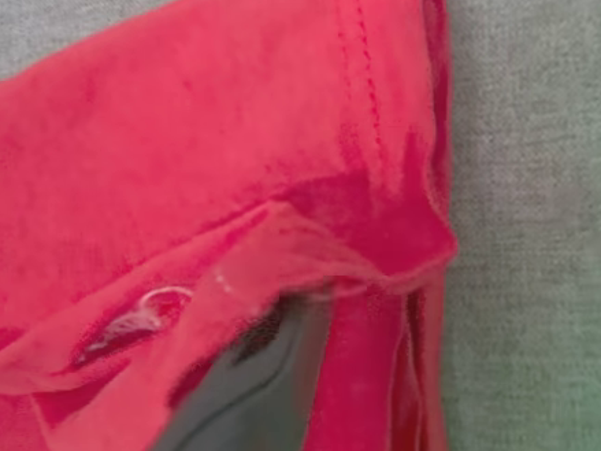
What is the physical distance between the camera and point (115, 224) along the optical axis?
0.165 m

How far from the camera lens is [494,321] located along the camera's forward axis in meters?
0.124

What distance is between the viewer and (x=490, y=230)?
0.124 meters

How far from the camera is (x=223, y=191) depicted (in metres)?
0.148

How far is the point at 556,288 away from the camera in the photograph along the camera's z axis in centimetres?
11.7

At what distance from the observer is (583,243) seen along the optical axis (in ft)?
0.374

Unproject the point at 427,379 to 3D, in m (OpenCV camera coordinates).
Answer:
(0.023, 0.028, 0.124)

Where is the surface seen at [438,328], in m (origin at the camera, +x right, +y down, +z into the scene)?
(0.026, 0.019, 0.126)

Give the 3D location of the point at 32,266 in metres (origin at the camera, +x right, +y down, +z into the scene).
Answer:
(-0.061, 0.009, 0.176)

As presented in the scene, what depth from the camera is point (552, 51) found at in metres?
0.117

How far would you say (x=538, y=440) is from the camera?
0.394ft

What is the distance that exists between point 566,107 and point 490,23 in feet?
0.073

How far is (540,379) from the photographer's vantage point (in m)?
0.119
